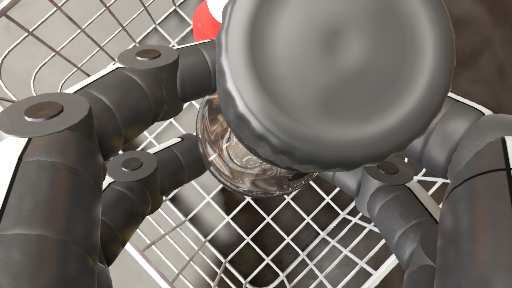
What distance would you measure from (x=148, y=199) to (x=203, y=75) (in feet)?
0.140

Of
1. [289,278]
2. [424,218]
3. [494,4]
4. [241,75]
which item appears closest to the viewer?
[241,75]

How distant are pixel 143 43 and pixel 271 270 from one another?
265 millimetres

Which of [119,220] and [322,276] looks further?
[322,276]

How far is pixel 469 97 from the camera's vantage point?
412 mm

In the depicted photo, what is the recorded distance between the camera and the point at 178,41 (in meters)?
0.412

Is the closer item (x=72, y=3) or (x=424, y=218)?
(x=424, y=218)

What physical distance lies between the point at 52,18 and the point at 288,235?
13.01 inches

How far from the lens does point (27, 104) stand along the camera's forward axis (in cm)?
8.1

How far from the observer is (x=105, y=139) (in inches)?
3.36

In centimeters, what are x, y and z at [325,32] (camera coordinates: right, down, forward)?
(0.7, -1.2, 4.2)

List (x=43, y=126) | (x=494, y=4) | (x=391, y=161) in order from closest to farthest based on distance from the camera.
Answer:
1. (x=43, y=126)
2. (x=391, y=161)
3. (x=494, y=4)

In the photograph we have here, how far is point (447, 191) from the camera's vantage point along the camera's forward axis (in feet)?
0.238

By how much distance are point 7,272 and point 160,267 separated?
36.3 cm

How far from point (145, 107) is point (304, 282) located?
1.105 feet

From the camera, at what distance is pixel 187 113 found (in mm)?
405

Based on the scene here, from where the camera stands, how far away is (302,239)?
39.4 centimetres

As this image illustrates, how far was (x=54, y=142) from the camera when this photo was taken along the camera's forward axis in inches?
2.77

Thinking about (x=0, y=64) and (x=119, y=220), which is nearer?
(x=119, y=220)

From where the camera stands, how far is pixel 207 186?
397 mm

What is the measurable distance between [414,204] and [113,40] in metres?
0.377

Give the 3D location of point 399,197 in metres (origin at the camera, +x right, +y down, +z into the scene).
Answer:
(0.042, 0.016, 0.116)

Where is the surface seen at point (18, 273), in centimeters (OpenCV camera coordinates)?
(-2.9, 1.6, 4.8)
